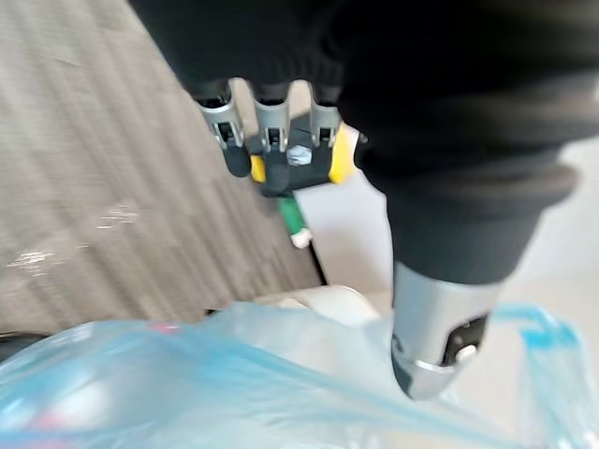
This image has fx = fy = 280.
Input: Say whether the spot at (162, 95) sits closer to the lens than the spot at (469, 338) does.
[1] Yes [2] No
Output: [2]
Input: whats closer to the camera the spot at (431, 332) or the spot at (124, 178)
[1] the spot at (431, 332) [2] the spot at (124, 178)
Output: [1]
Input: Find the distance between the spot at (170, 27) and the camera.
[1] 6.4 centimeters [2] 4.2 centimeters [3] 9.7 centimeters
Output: [1]
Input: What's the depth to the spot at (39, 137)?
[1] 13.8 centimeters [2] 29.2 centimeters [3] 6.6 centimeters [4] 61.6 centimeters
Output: [4]
